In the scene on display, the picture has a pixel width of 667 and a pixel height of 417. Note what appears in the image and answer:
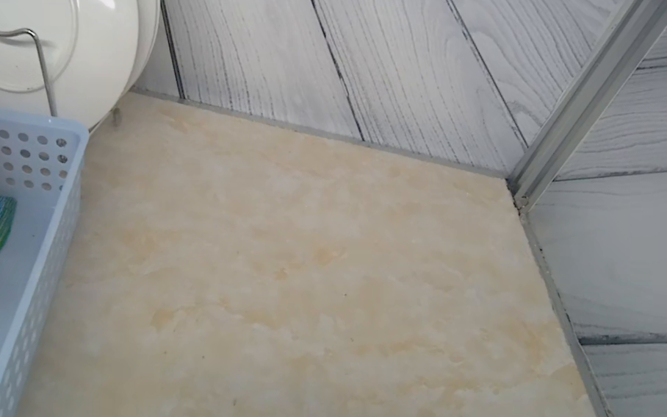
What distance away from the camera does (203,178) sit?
46.9 cm

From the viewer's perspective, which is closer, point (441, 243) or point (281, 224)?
point (281, 224)

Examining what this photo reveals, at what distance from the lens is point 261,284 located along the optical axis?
1.338ft

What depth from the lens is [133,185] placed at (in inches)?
16.96

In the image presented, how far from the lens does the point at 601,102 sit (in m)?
0.554

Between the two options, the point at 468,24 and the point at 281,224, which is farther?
the point at 468,24

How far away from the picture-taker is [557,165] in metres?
0.588

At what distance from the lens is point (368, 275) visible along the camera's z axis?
45.8 centimetres

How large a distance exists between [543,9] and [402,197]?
21.3 cm

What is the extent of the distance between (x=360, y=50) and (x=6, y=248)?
0.383 meters

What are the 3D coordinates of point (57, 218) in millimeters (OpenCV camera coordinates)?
(-176, 6, 288)

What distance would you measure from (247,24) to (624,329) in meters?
0.448

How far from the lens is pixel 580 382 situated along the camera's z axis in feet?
1.515

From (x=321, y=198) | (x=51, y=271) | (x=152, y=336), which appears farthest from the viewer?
(x=321, y=198)

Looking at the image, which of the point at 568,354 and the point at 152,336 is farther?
the point at 568,354

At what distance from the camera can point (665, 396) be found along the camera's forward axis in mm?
460

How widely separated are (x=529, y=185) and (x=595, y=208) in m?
0.074

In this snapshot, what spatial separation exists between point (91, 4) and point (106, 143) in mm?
145

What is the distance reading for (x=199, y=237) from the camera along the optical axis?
0.417m

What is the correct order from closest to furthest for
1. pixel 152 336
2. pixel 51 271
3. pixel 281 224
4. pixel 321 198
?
pixel 51 271 < pixel 152 336 < pixel 281 224 < pixel 321 198

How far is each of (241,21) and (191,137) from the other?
0.416 ft

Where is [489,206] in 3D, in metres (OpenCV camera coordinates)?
(0.167, -0.003, 0.595)

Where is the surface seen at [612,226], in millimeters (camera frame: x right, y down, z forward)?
(262, 14, 539)
